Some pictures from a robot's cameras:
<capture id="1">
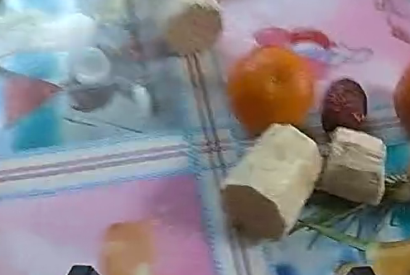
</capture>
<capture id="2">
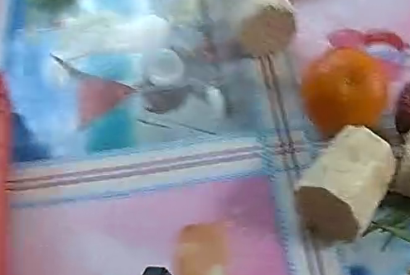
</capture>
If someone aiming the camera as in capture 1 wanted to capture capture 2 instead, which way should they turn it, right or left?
left
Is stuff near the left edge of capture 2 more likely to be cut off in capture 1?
yes
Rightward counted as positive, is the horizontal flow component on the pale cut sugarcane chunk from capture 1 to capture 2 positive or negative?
positive
